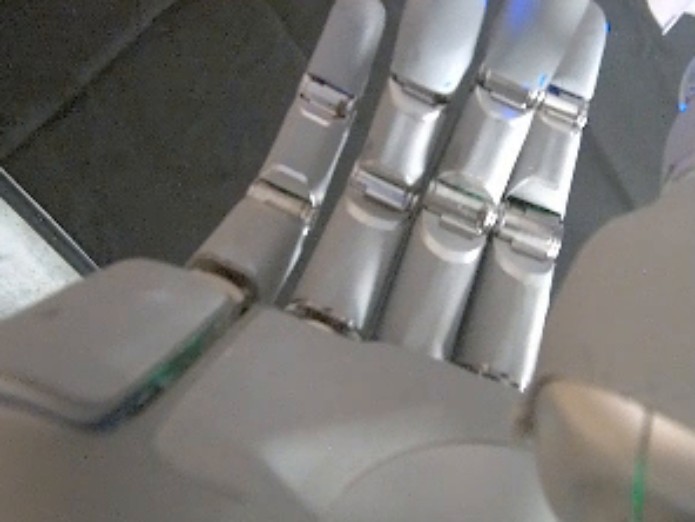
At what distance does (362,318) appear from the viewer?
0.106 m

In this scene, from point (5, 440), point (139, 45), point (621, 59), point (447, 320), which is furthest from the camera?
point (139, 45)

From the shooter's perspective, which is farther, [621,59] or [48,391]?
[621,59]

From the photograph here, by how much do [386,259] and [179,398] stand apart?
5.2cm

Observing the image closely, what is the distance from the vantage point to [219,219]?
644 millimetres

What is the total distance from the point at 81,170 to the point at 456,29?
0.637m

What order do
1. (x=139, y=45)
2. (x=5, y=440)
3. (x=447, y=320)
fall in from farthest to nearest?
(x=139, y=45) > (x=447, y=320) > (x=5, y=440)

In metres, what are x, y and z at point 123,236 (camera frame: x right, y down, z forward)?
(-0.254, -0.030, 0.680)

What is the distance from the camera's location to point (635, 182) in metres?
0.513

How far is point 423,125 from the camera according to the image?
0.106 m

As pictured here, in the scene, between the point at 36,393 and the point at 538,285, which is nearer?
the point at 36,393

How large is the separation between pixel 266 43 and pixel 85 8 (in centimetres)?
17.9

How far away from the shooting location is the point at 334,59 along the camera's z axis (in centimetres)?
12.1

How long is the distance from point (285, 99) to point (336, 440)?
533 mm

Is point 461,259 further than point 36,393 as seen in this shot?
Yes

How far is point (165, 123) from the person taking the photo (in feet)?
1.984

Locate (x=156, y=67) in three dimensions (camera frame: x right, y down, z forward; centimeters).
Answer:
(-19.1, -18.7, 57.9)

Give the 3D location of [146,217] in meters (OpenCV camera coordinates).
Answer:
(-0.223, -0.049, 0.662)

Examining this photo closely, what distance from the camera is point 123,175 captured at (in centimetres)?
64.5

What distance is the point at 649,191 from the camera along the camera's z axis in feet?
1.684

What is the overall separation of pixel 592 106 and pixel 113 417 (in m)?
0.534

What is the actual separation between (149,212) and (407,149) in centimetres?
59.9

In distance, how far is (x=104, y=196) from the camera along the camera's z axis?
0.661 meters
